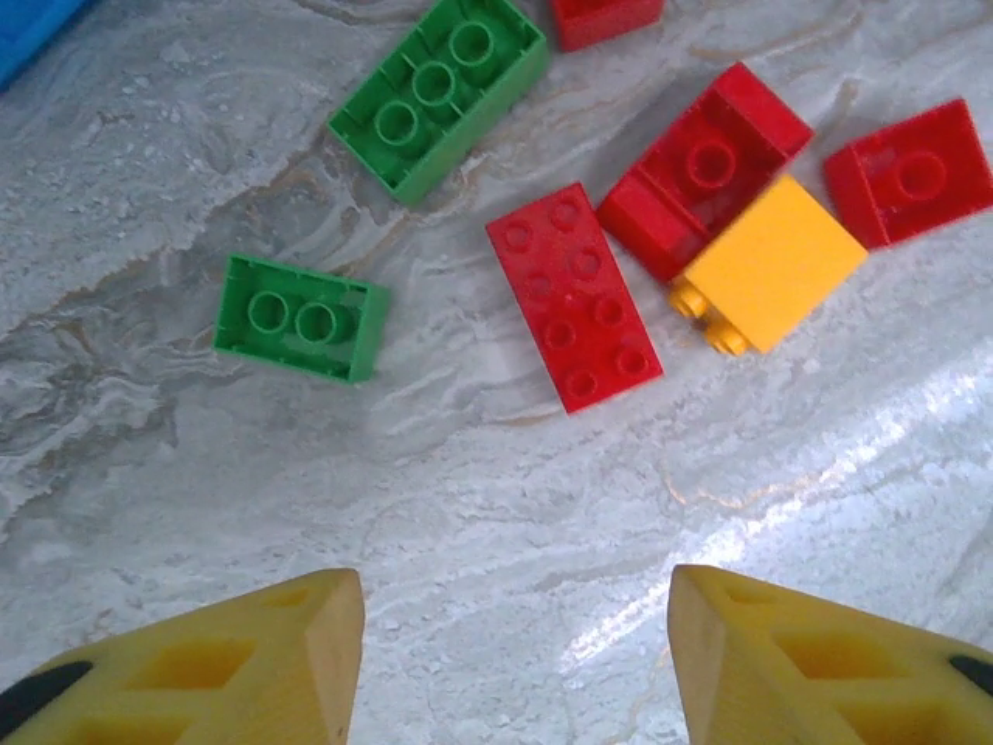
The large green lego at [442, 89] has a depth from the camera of 18.7 cm.
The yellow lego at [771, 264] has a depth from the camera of 16.4 cm.
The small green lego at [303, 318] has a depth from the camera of 19.0 cm.
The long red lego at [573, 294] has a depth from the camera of 18.3 cm.
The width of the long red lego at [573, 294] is 3.1 cm.
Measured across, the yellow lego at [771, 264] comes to 3.2 cm.
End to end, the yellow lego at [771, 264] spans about 4.6 cm.
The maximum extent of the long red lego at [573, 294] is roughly 6.2 cm.
